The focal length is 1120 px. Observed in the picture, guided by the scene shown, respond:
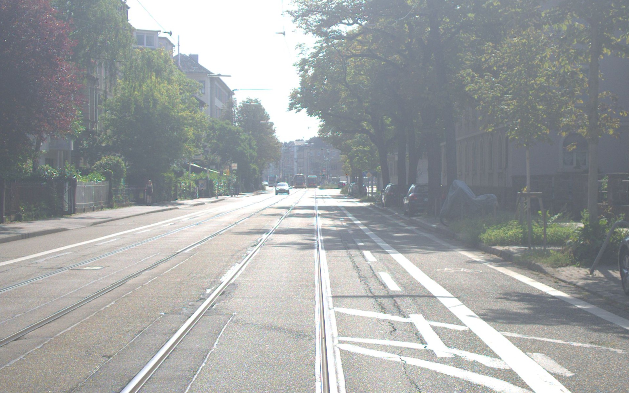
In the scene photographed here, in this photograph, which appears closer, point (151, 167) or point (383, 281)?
point (383, 281)

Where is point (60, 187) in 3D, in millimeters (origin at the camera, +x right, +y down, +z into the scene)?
(-10359, -198, 46197)

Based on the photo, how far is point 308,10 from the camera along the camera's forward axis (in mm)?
44367

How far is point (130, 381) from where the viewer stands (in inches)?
342

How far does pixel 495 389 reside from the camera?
328 inches

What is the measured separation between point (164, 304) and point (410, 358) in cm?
510

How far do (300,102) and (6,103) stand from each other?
137 ft

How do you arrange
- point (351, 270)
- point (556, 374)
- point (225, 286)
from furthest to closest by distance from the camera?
point (351, 270) → point (225, 286) → point (556, 374)

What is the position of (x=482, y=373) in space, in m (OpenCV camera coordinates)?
(1.36, 1.44, 9.02)

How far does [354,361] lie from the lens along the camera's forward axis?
9.70m

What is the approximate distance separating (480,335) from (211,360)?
2.99 metres

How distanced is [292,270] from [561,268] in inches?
185

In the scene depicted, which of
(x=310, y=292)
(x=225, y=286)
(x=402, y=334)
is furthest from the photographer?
(x=225, y=286)

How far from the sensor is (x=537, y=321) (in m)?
12.8

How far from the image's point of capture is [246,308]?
1369cm

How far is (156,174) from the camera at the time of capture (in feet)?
259

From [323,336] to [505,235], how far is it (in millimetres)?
15201

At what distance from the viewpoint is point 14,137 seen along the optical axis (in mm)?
38084

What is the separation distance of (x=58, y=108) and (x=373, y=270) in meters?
20.0

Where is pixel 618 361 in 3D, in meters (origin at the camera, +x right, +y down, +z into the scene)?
(2.68, 1.47, 9.82)

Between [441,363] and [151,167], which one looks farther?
[151,167]

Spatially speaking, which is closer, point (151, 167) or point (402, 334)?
point (402, 334)

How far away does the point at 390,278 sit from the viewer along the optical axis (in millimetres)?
18178
